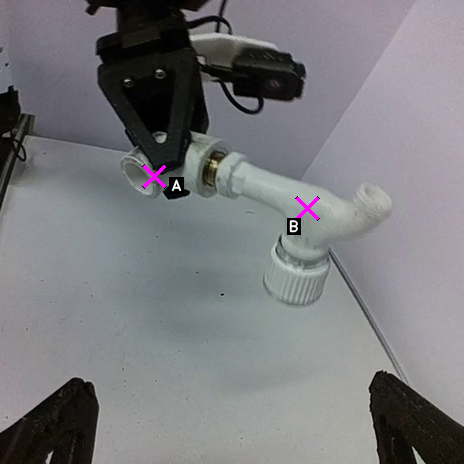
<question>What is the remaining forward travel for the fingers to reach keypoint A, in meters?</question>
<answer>0.122 m</answer>
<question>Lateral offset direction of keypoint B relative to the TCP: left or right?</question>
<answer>right</answer>
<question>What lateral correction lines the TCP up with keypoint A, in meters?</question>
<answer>0.046 m to the left</answer>
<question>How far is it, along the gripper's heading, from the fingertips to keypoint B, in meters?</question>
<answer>0.090 m</answer>
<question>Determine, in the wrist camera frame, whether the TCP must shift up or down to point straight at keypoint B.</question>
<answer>up</answer>
